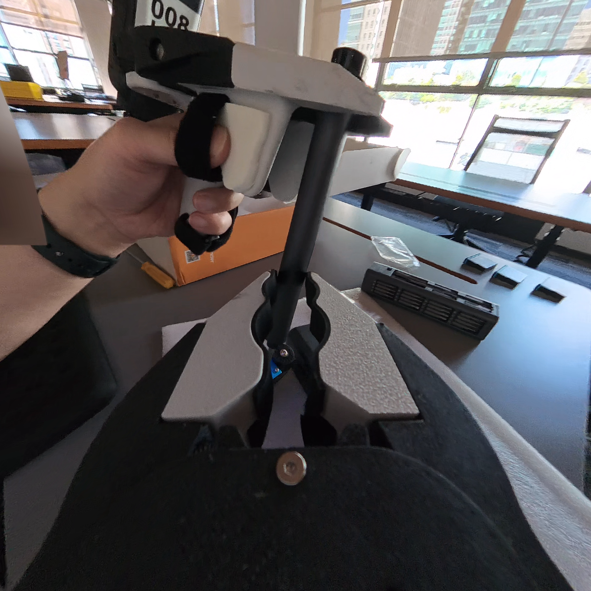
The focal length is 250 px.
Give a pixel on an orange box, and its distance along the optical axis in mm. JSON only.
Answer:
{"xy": [243, 243], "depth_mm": 391}

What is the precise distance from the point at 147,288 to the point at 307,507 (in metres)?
0.370

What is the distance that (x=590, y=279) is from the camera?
2007 mm

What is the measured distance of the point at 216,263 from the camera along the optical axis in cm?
37.5

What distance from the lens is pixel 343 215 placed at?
2.195 ft

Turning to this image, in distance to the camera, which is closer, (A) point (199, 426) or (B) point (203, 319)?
(A) point (199, 426)

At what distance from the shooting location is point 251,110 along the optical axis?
0.114 metres

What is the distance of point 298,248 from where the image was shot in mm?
135

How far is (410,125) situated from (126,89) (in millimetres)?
3909

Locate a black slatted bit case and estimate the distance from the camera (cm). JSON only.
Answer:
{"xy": [428, 303], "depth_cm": 33.6}

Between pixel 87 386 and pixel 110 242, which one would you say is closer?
pixel 110 242

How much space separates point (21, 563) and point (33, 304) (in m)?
0.161

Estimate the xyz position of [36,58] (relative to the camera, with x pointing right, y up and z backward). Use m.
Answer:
(-4.719, 4.321, -4.517)

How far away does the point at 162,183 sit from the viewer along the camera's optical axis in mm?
159

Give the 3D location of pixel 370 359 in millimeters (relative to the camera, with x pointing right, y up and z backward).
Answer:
(24, -21, -80)

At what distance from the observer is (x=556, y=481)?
0.192 metres

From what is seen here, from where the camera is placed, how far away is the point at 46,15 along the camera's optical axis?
174.75 inches

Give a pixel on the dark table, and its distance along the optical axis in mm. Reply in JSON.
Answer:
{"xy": [511, 367], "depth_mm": 288}

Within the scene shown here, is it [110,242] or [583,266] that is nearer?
[110,242]

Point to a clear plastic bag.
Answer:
(395, 251)

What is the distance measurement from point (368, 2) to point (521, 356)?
4.416 meters
